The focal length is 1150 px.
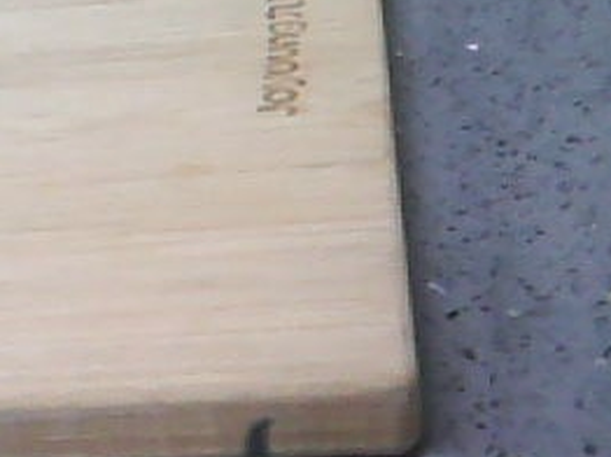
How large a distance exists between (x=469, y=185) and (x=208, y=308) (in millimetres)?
78

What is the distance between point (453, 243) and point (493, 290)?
0.02 metres

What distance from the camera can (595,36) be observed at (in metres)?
0.30

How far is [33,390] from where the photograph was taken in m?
0.18

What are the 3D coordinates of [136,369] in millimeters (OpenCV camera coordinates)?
(-27, 23, 184)

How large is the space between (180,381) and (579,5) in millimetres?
184

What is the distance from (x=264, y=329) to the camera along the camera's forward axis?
7.47 inches

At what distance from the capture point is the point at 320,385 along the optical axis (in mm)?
180

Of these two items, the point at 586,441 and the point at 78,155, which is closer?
the point at 586,441

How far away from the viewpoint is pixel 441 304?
8.56 inches

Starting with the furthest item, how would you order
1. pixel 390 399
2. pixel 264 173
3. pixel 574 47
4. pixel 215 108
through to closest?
pixel 574 47 > pixel 215 108 > pixel 264 173 > pixel 390 399

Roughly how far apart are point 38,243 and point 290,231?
1.89 inches

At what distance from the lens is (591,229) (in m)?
0.23

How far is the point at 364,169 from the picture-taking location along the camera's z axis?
22.6 cm

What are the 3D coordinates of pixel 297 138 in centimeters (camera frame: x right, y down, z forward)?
(-0.2, -1.9, 23.8)

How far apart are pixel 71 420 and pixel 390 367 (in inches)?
2.03

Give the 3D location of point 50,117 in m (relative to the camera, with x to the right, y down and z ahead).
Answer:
(-0.057, -0.025, 0.254)

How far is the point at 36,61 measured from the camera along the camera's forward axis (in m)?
0.28

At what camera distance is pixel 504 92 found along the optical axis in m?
0.28

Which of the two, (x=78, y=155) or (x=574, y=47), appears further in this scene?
(x=574, y=47)

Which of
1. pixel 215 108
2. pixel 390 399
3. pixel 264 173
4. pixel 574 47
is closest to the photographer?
pixel 390 399

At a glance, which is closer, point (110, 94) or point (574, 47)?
point (110, 94)
